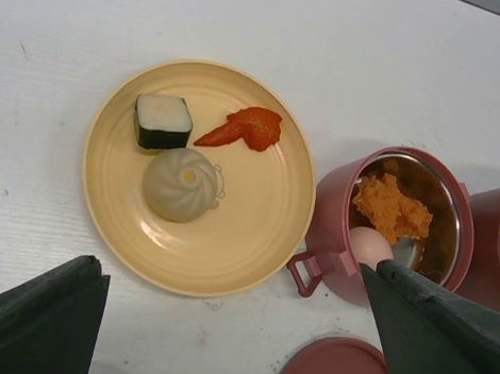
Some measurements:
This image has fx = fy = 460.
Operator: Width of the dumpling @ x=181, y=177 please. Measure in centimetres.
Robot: The dumpling @ x=181, y=177: about 5.8 centimetres.
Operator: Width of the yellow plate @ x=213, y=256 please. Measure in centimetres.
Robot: The yellow plate @ x=213, y=256: about 19.7 centimetres.
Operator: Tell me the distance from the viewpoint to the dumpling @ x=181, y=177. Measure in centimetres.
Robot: Around 35.8 centimetres.
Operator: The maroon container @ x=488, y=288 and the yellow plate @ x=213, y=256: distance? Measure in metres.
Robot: It comes to 0.255 metres.
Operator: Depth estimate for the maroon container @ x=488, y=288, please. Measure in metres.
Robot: Somewhere near 0.422 metres.
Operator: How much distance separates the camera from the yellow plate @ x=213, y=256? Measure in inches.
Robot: It's about 15.5 inches away.
